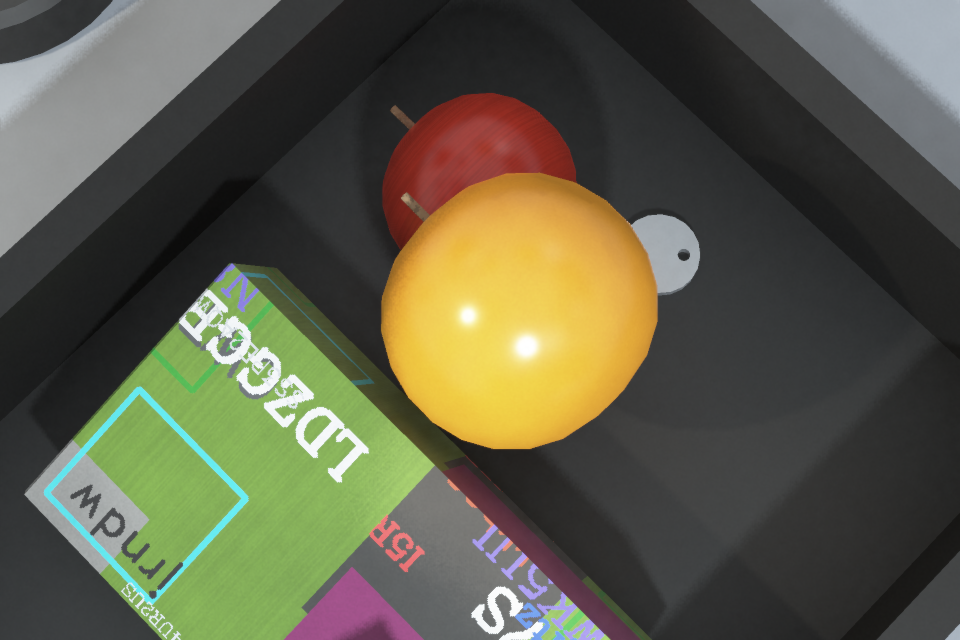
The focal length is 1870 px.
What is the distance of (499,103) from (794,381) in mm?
131

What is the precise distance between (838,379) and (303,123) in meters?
0.19

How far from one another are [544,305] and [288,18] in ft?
0.42

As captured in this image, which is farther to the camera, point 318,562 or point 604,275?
point 318,562

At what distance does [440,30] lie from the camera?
2.030 ft

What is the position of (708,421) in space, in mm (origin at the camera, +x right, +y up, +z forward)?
(72, -32, 590)

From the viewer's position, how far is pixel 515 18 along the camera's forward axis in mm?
620

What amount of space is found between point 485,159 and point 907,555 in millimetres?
181

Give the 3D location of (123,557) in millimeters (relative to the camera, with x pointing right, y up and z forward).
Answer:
(-103, -69, 539)

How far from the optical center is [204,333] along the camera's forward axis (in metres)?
0.53

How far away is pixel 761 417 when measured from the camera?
590mm

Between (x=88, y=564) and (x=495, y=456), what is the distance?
0.13 m

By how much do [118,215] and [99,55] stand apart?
106 millimetres

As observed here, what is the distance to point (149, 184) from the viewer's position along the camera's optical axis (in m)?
0.54

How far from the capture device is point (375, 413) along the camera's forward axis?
52.3 cm

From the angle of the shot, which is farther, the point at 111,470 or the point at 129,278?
the point at 129,278

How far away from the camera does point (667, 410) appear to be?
1.937 ft

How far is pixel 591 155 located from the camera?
60.9 centimetres

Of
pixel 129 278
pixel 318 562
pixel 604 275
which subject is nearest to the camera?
pixel 604 275

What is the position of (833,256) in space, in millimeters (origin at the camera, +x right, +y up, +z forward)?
(114, 20, 602)

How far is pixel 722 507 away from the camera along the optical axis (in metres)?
0.58

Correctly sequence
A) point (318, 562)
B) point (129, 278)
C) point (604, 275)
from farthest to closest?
point (129, 278) > point (318, 562) > point (604, 275)
